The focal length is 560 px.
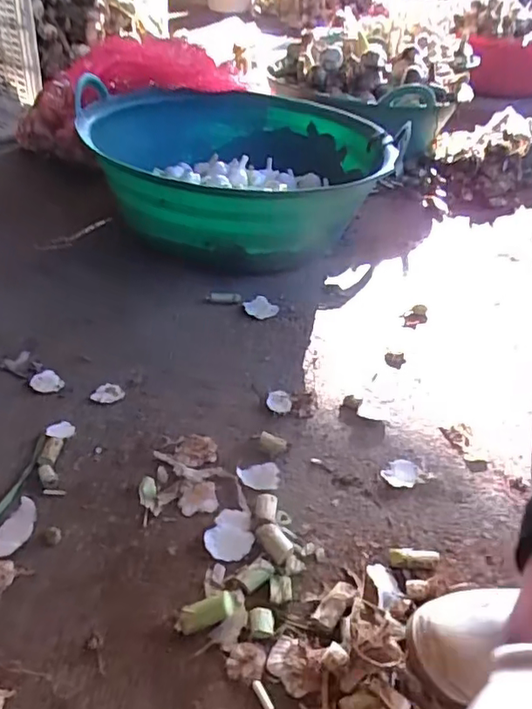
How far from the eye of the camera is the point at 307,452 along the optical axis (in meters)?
0.628

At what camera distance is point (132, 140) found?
1092mm

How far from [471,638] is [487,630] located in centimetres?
1.4

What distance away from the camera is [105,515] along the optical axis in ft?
1.768

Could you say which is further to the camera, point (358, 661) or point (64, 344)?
point (64, 344)

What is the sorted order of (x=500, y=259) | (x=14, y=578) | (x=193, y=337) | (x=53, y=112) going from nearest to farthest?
(x=14, y=578) < (x=193, y=337) < (x=500, y=259) < (x=53, y=112)

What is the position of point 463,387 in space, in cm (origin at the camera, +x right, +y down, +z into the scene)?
(26.5, 4.4, 75.4)

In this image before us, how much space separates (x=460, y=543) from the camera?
550 millimetres

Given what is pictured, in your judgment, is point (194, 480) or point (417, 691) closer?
point (417, 691)

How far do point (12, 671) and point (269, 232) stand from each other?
0.622m

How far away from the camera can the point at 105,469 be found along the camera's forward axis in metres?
0.582

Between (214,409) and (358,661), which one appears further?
(214,409)

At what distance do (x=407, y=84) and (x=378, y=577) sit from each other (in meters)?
1.071

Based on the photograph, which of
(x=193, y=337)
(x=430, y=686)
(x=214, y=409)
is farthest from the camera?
(x=193, y=337)

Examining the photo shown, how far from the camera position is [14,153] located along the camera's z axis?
1.235m

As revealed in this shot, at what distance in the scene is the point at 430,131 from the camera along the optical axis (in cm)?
132.1

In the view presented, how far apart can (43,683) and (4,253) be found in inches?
28.32

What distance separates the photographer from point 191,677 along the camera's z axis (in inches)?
16.92

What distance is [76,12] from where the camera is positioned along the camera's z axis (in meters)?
1.698

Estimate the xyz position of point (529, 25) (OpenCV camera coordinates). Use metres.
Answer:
(0.876, -1.093, 1.867)

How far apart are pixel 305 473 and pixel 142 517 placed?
17.7cm

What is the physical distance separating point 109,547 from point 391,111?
102.7 centimetres

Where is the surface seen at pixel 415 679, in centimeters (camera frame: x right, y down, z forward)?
(11.1, 24.1, 41.6)
